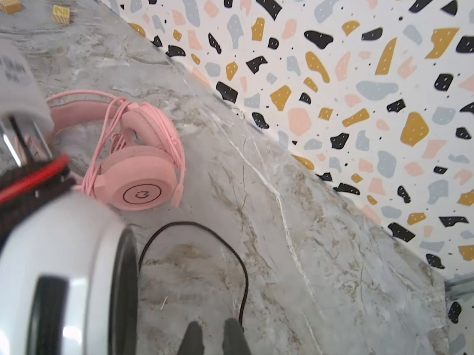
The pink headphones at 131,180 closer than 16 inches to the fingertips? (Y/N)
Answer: Y
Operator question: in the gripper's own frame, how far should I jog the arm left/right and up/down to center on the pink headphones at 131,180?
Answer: left: 3.8 inches and down: 2.7 inches
